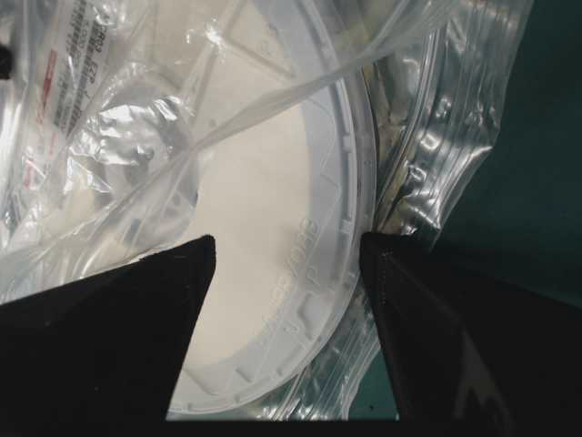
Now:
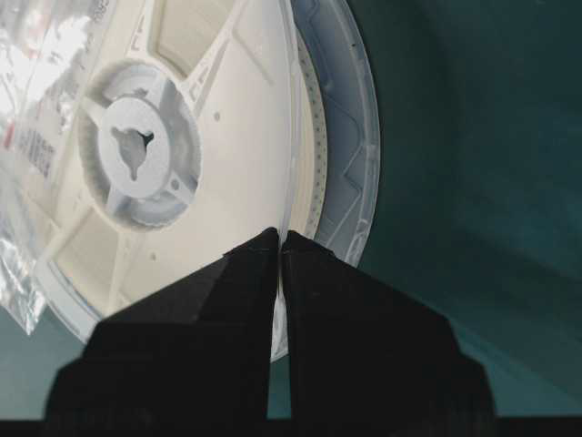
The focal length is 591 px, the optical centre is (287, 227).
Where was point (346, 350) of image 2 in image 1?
on the gripper
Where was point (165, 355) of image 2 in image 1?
on the gripper
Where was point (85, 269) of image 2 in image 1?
out of view
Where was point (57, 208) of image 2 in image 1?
out of view
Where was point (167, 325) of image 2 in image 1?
on the gripper
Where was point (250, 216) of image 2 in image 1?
out of view
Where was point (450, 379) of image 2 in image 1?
on the gripper
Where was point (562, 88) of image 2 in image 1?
out of view
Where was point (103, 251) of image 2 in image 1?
out of view
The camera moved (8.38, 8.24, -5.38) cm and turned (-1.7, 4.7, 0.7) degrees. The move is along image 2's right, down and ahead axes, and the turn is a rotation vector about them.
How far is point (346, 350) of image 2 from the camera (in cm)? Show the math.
Same point in image 1: it moves with the camera, so can't triangulate
Estimated depth ~ 8.0 cm
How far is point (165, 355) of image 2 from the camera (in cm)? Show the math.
Same point in image 1: it moves with the camera, so can't triangulate
Estimated depth ~ 8.1 cm
